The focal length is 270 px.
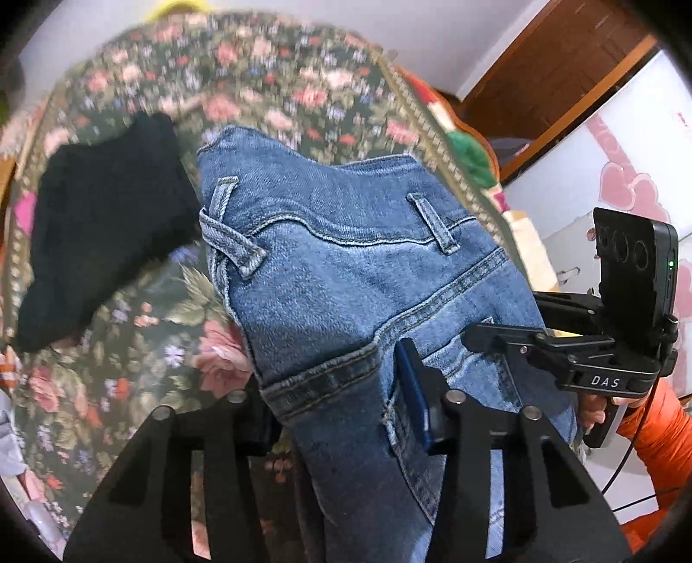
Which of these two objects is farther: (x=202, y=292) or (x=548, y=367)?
(x=202, y=292)

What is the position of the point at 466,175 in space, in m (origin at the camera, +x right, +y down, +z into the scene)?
(0.178, -0.157, 0.348)

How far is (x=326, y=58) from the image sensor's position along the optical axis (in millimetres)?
377

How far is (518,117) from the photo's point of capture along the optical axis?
55.89 inches

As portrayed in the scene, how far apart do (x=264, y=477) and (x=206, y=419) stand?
0.09m

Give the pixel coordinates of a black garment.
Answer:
[100,225]

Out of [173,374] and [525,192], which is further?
[525,192]

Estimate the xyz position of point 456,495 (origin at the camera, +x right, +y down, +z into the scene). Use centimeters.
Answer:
(2.3, 4.4, 3.8)

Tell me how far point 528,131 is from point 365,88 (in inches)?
71.14

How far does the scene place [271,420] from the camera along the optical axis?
69 mm

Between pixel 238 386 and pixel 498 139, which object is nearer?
pixel 238 386

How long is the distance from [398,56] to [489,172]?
155.5 centimetres

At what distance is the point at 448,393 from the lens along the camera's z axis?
0.07m

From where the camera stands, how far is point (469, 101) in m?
1.76

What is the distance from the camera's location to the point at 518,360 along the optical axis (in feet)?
0.44

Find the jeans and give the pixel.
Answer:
(355, 277)

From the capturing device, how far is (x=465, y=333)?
0.445 ft

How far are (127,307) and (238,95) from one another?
0.28 m

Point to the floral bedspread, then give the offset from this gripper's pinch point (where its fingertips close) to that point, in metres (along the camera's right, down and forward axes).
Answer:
(143,338), offset (-0.137, 0.004, 0.007)

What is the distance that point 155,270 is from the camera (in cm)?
16.6
